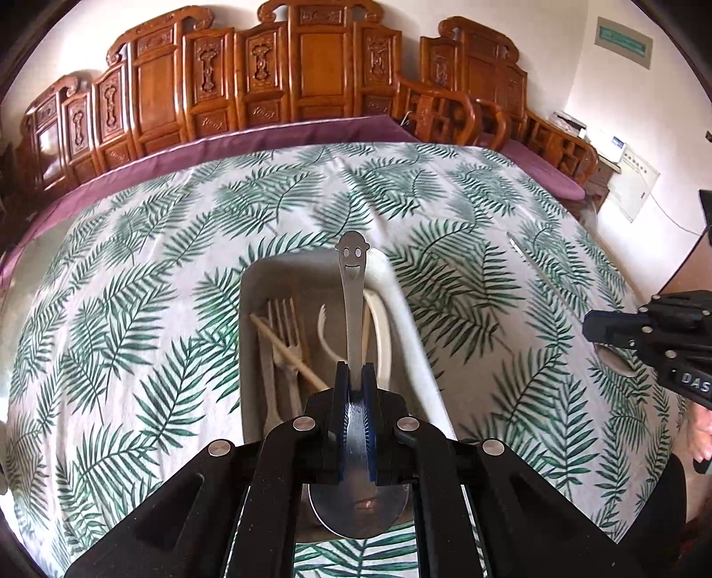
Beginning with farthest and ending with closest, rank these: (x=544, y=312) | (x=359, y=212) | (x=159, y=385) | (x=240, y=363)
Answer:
1. (x=359, y=212)
2. (x=544, y=312)
3. (x=159, y=385)
4. (x=240, y=363)

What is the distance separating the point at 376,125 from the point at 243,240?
0.886 m

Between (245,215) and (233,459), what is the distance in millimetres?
338

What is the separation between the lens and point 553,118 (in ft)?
3.638

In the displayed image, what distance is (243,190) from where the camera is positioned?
1.236 feet

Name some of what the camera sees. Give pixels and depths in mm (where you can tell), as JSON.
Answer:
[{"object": "steel spoon", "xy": [352, 285]}, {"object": "palm-leaf cloth", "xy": [134, 276], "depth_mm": 262}, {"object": "thin steel utensil", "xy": [530, 258], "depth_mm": 335}, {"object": "grey utensil tray", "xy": [254, 356], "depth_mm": 195}]

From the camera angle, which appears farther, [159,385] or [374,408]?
[159,385]

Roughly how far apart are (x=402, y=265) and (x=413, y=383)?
145 mm

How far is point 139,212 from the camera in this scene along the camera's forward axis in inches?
13.39

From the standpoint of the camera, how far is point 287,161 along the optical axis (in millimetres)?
440

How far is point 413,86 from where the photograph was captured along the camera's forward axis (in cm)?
79.1

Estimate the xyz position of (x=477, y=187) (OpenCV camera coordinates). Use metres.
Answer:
(0.227, -0.215, 0.444)

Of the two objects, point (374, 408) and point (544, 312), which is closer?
point (374, 408)

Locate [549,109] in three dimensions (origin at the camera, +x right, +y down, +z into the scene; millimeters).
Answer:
(1285, -1279, 1115)

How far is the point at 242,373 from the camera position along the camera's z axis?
0.160m

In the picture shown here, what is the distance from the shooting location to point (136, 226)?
1.049 feet

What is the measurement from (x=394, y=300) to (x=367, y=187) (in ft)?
0.832

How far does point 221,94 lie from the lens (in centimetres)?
75.4
